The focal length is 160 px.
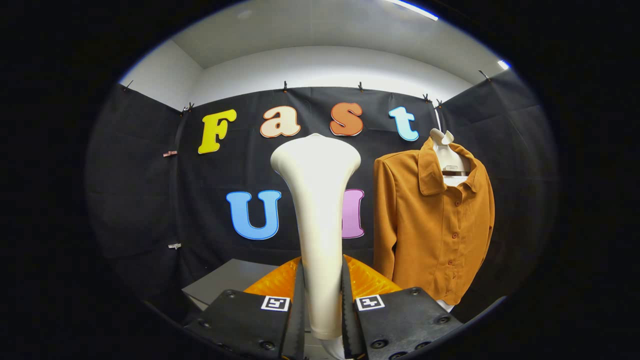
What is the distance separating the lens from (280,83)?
93.9 centimetres

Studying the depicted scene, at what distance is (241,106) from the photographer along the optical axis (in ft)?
2.92

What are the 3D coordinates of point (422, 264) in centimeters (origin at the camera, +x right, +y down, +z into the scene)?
(21.9, 20.0, 27.9)

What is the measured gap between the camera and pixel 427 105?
965mm

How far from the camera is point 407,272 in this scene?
0.934 ft

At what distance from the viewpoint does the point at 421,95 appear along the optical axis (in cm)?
98.4

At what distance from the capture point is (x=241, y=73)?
92.2 centimetres

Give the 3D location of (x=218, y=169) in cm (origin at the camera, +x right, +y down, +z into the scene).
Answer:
(-67.3, -12.2, 88.4)

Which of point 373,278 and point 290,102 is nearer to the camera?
point 373,278

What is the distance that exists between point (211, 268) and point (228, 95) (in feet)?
5.08

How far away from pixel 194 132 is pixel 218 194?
0.58m

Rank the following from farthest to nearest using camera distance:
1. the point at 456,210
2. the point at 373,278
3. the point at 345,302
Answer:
the point at 456,210 → the point at 373,278 → the point at 345,302

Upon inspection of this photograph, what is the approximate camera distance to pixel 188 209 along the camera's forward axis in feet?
2.86

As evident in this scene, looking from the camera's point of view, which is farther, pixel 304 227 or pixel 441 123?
pixel 441 123

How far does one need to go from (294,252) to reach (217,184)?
27.00 inches

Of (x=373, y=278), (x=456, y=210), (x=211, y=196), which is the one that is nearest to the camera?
(x=373, y=278)

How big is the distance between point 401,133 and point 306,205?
1.06 meters

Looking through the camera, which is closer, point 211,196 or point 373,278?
point 373,278

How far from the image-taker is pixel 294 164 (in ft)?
0.40

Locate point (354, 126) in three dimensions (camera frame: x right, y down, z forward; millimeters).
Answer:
(187, -420, 934)

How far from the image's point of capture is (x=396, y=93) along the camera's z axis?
0.96 m

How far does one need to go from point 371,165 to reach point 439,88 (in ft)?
4.18

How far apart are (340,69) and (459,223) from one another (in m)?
1.36
